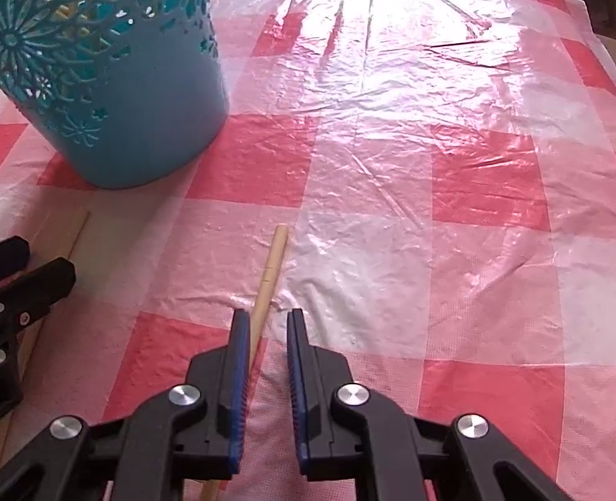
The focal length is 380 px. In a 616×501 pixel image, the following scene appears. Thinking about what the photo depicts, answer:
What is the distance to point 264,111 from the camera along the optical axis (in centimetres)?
19.2

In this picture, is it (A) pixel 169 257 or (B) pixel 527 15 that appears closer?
(A) pixel 169 257

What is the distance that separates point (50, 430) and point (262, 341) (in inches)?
3.25

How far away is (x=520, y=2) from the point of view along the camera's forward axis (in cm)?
22.8

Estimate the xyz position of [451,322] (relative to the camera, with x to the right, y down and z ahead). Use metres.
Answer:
(0.051, 0.026, 0.128)

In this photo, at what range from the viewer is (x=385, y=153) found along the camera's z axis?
0.556 feet

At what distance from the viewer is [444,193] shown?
0.510 feet

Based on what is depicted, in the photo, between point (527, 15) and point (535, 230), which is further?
point (527, 15)

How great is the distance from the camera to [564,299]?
0.408 feet

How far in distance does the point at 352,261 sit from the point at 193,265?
64 mm

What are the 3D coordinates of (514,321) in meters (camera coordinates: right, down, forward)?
(0.076, 0.027, 0.124)

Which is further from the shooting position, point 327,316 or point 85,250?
point 85,250

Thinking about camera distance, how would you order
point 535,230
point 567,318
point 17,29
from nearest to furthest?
point 17,29 < point 567,318 < point 535,230

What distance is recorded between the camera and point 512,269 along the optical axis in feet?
0.44

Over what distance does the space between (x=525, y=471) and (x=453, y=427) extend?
2.0cm

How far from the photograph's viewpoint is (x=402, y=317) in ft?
0.43

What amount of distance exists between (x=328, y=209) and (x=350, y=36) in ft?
0.45

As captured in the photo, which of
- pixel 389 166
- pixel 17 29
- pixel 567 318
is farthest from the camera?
pixel 389 166

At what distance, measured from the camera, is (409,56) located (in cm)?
20.4

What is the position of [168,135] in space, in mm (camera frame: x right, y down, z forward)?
(-63, -52, 160)

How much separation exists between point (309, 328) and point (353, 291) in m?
0.02

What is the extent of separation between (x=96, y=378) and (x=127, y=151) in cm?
10.0

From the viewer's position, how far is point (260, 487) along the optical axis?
0.351 feet
